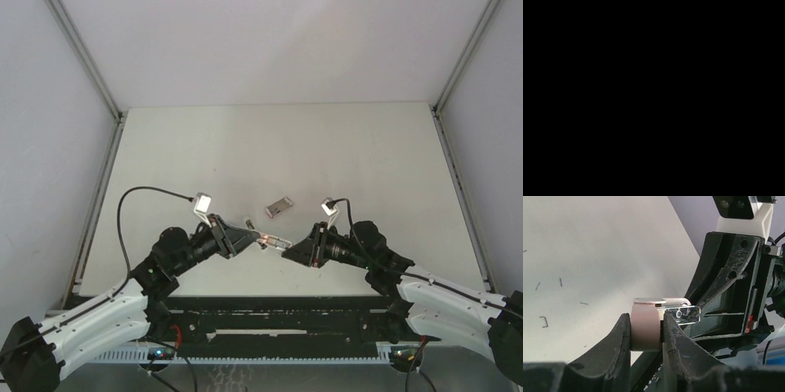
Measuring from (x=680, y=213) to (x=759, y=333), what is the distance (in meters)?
0.475

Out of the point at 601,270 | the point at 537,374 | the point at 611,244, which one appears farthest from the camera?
the point at 611,244

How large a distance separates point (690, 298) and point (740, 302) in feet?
0.167

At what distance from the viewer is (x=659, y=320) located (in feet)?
0.428

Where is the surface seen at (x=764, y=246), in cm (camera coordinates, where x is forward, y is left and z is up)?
(23.8, -10.7, 4.6)

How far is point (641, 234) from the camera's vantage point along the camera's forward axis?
52.7 cm

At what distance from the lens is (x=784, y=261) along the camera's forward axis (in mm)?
292

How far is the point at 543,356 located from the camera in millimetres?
274

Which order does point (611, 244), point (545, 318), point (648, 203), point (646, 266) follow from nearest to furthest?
point (545, 318) < point (611, 244) < point (646, 266) < point (648, 203)

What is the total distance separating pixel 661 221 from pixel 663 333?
0.540m

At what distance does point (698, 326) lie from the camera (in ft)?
0.727

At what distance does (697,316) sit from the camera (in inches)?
8.53

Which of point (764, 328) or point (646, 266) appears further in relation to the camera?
point (646, 266)

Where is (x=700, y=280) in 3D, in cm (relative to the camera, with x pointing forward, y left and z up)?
(24.7, -4.6, 1.3)

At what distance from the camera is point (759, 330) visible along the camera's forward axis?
1.451ft

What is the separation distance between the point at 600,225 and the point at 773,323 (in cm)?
36.1

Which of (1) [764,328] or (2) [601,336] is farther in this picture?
(1) [764,328]

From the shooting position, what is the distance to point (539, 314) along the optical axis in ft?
0.940

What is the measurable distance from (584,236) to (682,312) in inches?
9.98

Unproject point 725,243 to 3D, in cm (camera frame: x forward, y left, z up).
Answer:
(25.5, -7.5, 5.3)

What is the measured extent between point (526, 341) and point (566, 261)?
12.8 cm

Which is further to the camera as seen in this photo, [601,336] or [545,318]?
[601,336]

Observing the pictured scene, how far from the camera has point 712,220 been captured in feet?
2.438
